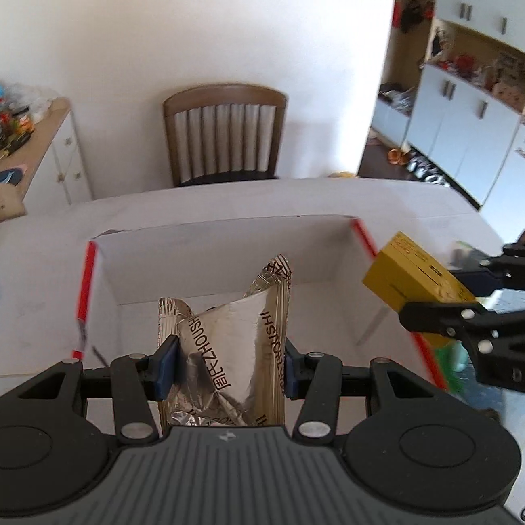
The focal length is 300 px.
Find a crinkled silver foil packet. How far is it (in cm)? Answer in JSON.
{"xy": [229, 343], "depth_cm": 11.7}
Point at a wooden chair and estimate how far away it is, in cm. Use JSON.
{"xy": [225, 133], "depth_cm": 101.6}
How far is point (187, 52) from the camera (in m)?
0.800
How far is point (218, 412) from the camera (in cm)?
10.8
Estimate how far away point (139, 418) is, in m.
0.063
